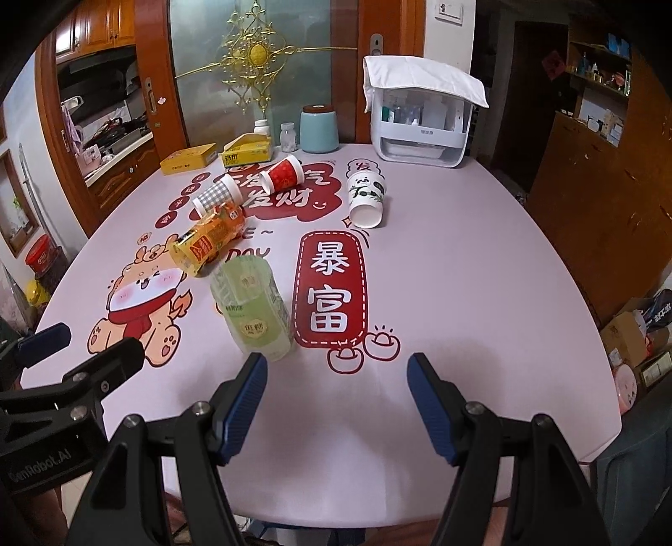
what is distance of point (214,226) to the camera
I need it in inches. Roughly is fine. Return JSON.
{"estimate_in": 14}
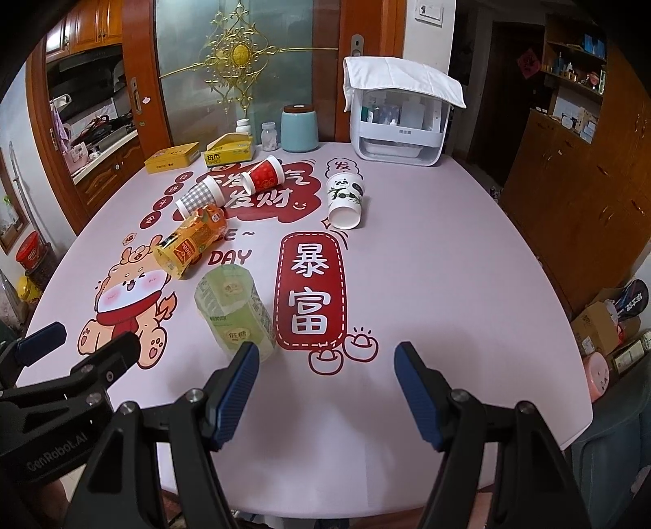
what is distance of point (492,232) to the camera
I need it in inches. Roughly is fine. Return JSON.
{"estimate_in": 18}
